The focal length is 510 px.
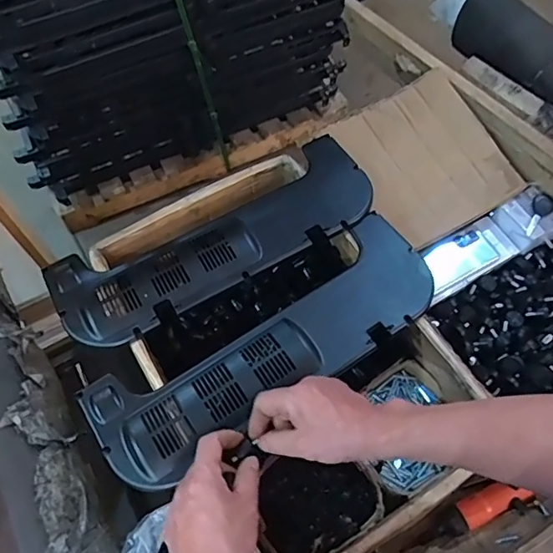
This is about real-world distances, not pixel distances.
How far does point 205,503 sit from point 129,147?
5.267 feet

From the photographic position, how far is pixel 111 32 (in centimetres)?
130.6

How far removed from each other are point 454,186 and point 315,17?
1.236 meters

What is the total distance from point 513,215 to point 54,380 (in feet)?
2.456

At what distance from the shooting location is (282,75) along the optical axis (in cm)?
185.6

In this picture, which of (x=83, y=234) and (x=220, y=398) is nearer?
(x=220, y=398)

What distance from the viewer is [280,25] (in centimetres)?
205.4

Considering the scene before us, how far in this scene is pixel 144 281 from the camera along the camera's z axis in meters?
0.691

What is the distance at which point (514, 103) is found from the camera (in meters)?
0.960

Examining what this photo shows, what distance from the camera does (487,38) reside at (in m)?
1.011

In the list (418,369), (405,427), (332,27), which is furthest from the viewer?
(332,27)

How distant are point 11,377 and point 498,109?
84.8 cm

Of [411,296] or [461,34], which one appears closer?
[411,296]

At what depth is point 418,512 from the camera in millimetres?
577

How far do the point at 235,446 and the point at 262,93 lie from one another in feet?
5.047

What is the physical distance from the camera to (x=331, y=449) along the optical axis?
51.0 cm

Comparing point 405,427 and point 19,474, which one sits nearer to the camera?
point 405,427

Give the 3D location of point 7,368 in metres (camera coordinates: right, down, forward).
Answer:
(-0.342, 0.118, 0.653)

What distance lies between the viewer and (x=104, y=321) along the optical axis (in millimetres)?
674

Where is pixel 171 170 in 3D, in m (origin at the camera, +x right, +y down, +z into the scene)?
(-0.369, -0.372, 1.805)

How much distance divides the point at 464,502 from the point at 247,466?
1.277 ft

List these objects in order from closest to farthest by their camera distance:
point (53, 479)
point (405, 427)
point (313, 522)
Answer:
1. point (405, 427)
2. point (53, 479)
3. point (313, 522)

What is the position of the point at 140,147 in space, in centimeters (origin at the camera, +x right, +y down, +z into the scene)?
(-49.1, -46.7, 185.6)
